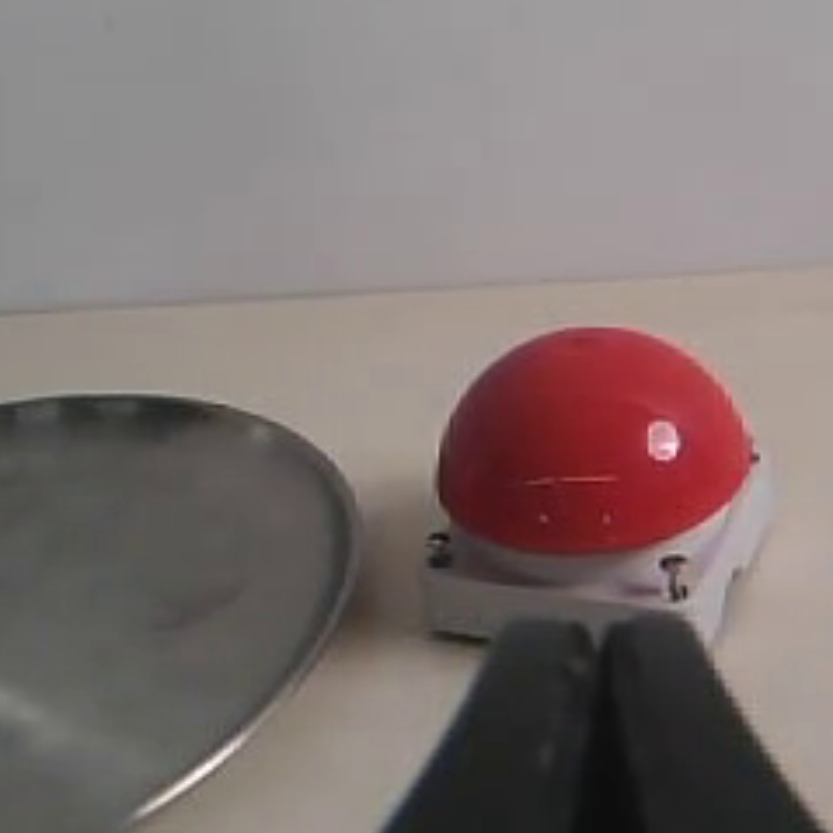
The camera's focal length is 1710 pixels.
### i wonder if the red button at (597, 440) is wider than 7 inches
Reply YES or NO.
NO

